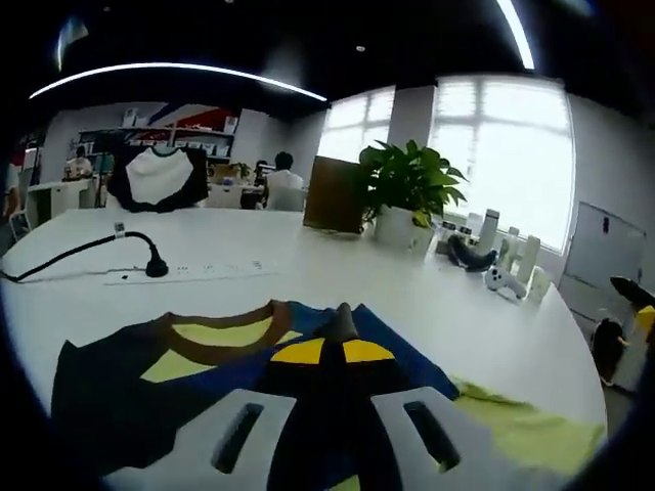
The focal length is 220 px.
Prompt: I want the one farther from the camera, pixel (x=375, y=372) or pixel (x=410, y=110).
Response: Pixel (x=410, y=110) sits farther back.

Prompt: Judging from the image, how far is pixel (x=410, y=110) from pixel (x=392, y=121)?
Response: About 0.33m, straight-line.

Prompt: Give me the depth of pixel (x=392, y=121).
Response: It's about 2.56m away.

